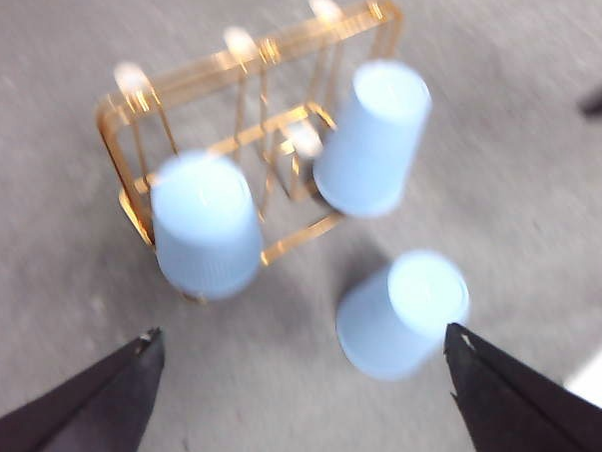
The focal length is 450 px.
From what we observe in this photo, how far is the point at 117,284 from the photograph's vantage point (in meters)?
0.390

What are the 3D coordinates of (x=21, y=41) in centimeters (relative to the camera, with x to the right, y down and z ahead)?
(-30.1, -19.9, 49.5)

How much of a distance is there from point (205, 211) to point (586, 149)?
1.566ft

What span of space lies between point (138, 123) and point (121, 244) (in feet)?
0.444

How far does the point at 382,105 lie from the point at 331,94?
0.209 m

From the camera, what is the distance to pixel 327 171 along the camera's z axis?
392mm

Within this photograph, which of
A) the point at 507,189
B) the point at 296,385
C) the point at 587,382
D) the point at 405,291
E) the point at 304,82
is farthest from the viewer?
the point at 304,82

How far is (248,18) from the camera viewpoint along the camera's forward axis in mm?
557

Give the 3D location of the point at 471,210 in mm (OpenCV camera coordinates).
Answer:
(178, -16, 471)

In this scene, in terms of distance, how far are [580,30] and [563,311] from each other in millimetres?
427

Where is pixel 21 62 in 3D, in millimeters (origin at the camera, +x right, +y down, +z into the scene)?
(-293, -171, 482)

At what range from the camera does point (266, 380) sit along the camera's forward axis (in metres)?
0.369

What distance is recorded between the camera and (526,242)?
461mm

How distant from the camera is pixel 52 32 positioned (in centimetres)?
50.5

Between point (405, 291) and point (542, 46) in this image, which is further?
point (542, 46)

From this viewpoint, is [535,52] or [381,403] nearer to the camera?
[381,403]

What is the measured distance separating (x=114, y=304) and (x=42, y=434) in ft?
1.076

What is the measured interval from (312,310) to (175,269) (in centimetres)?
14.7

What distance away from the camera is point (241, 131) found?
47.9 centimetres

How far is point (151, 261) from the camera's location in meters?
0.403

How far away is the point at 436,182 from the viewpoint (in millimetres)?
482

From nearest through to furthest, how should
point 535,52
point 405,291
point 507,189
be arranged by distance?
1. point 405,291
2. point 507,189
3. point 535,52

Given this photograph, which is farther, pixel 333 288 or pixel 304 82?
pixel 304 82
